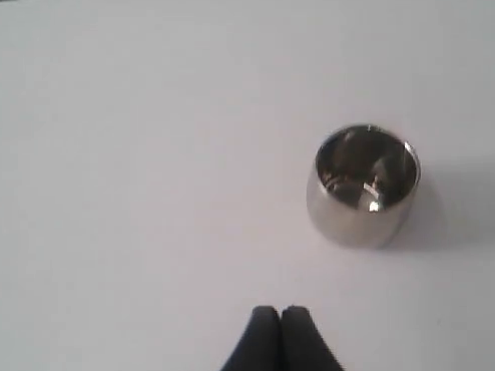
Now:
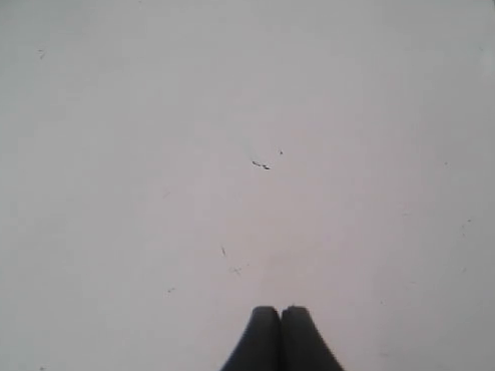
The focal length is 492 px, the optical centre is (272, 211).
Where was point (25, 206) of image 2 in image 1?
out of view
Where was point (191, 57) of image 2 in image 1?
[4, 296]
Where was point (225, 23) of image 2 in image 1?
[41, 230]
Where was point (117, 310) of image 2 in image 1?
out of view
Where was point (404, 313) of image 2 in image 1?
out of view
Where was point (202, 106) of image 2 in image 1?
out of view
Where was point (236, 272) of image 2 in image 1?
out of view
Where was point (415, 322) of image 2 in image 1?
out of view
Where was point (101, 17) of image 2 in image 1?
out of view
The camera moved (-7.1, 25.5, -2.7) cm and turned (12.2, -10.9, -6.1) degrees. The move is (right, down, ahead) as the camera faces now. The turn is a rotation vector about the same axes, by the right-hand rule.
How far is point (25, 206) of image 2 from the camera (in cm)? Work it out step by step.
In image 1: out of view, so can't triangulate
Estimated depth ≈ 31.8 cm
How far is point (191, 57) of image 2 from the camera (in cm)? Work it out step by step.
In image 1: (4, 296)
Lens distortion: small
With the camera's turn undone = (4, 296) rotated by (-12.2, 10.9, 6.1) degrees = (92, 374)
Parallax in y = 374 - 57 = 317 px
Pixels from centre = 374 - 211 = 163 px
Depth = (focal length * move down - pixels from centre * move ahead) / parallax = (492 * 25.5 - 163 * (-2.7)) / 317 = (12546 - (-440.1)) / 317 = 12986.1 / 317 = 41.0 cm
